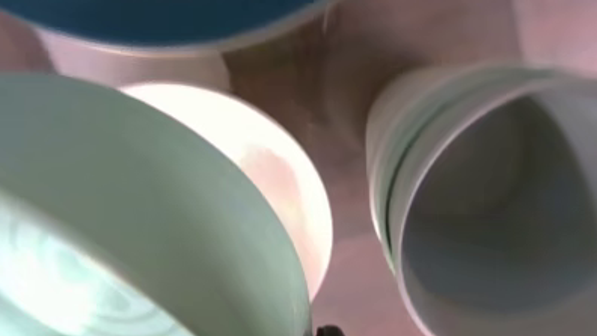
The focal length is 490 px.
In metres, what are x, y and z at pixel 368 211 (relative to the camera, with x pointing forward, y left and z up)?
(0.255, -0.037, -0.023)

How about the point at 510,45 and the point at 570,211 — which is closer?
the point at 570,211

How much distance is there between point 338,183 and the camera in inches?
9.83

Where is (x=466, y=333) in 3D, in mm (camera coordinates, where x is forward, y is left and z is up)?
(134, -47, -46)

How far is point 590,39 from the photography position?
0.756ft

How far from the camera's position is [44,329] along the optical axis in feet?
0.43

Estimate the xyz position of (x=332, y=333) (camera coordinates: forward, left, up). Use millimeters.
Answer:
(87, -6, -30)

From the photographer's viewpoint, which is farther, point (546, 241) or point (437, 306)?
point (546, 241)

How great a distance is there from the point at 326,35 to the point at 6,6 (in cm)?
12.7

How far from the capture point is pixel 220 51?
0.755ft

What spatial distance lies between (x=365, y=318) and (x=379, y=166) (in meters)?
0.15

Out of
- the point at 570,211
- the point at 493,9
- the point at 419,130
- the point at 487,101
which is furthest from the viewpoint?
the point at 493,9

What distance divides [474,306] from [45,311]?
12.1 centimetres

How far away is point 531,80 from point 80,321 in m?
0.13

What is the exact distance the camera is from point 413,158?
0.403ft

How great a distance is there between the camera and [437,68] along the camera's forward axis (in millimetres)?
225

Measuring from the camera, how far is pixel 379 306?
0.890 ft

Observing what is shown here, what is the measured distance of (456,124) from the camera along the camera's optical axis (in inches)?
4.44

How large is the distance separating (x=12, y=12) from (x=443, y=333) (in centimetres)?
16.4

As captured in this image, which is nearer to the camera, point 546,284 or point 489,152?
point 546,284

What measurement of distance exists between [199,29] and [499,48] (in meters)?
0.14

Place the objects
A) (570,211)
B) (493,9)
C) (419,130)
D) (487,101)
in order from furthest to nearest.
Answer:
1. (493,9)
2. (570,211)
3. (419,130)
4. (487,101)

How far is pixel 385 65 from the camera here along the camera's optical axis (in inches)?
9.17
